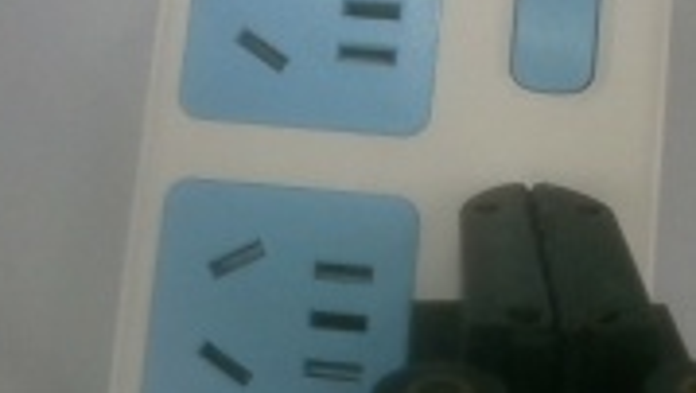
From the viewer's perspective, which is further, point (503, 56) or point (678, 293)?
point (678, 293)

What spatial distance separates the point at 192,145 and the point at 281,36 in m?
0.019

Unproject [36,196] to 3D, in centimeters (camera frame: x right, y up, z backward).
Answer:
(-5.2, 0.0, -15.2)

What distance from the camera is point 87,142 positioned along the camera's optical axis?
0.498 feet

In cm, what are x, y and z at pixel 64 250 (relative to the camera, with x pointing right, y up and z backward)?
(-4.7, -0.9, -15.0)

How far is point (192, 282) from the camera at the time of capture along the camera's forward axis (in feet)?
0.377

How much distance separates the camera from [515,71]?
112mm

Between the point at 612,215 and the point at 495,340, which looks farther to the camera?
the point at 612,215

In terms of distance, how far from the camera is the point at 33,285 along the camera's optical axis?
5.92 inches

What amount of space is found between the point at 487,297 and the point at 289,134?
0.046 metres

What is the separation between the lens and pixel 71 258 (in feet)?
0.492

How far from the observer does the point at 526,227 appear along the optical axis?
0.281ft

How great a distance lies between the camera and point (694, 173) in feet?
0.444

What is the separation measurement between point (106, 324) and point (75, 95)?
0.131 feet

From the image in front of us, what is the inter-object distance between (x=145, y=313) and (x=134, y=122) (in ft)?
0.152

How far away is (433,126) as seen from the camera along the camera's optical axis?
0.113 metres

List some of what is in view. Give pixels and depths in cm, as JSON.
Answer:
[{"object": "blue rocker switch", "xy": [554, 25], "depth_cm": 11.2}]
